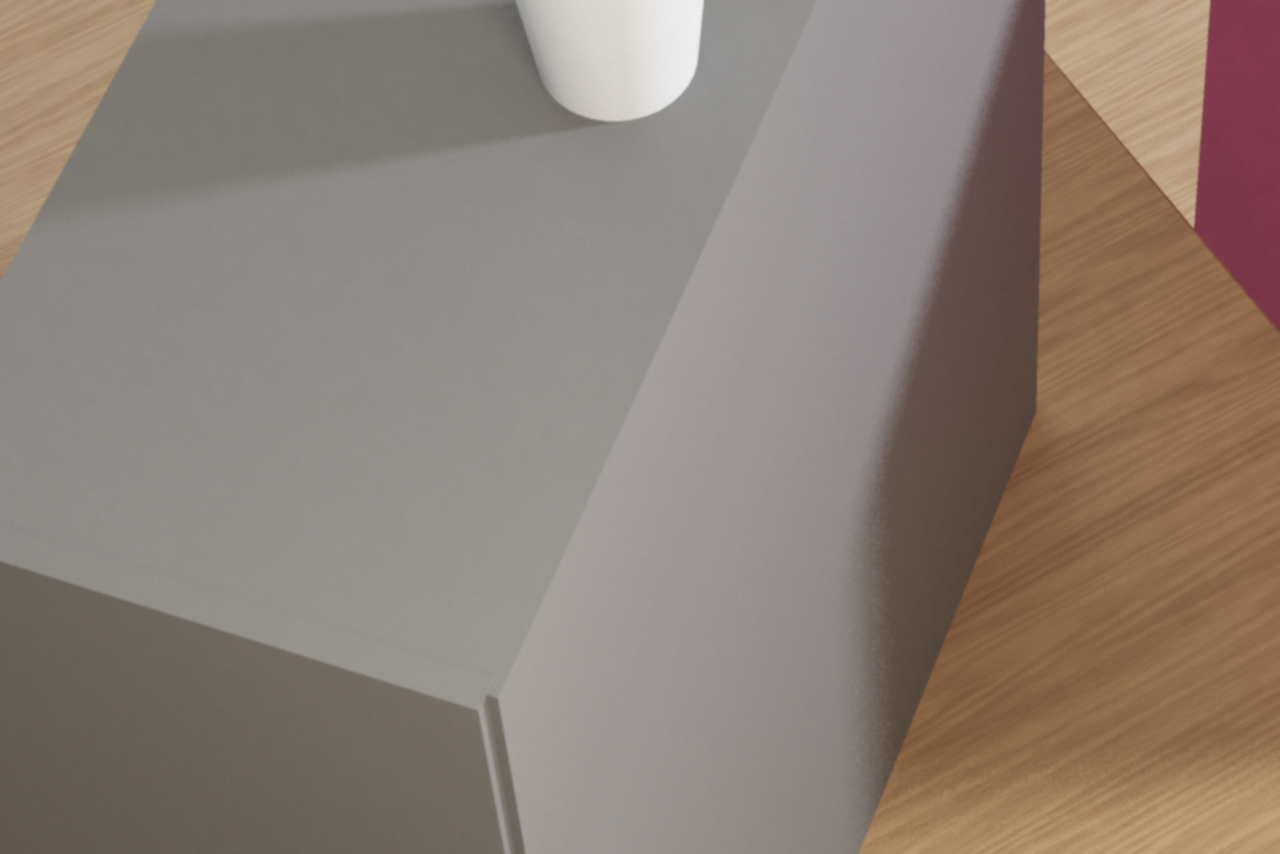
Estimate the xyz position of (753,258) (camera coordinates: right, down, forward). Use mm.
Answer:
(34, -51, 1362)

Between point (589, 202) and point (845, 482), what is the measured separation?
0.977 ft

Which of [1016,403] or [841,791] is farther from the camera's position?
[1016,403]

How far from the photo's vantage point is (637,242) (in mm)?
1304

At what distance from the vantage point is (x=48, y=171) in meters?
2.894

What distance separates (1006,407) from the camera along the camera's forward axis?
1851 millimetres

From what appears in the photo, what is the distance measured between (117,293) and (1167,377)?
2.392ft

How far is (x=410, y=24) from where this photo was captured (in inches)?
53.25

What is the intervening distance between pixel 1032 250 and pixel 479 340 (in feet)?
1.834

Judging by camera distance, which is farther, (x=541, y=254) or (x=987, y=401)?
(x=987, y=401)

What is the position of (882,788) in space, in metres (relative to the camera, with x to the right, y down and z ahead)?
(0.098, 0.146, 1.824)

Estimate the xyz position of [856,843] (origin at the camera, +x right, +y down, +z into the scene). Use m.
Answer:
(0.087, 0.166, 1.802)

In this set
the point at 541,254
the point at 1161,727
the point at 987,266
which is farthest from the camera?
the point at 1161,727

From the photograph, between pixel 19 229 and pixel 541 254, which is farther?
pixel 19 229

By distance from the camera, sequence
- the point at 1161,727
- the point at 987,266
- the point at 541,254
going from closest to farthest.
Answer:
the point at 541,254 < the point at 987,266 < the point at 1161,727

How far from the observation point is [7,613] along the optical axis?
1284 millimetres

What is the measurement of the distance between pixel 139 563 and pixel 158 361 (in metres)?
0.068

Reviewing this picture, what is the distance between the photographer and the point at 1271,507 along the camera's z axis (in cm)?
189.1

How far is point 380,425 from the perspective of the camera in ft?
4.183

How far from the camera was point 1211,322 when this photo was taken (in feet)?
6.375

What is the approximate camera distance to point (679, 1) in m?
1.286

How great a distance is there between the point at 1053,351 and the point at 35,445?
749 millimetres

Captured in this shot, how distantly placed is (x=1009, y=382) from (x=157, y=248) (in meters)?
0.604
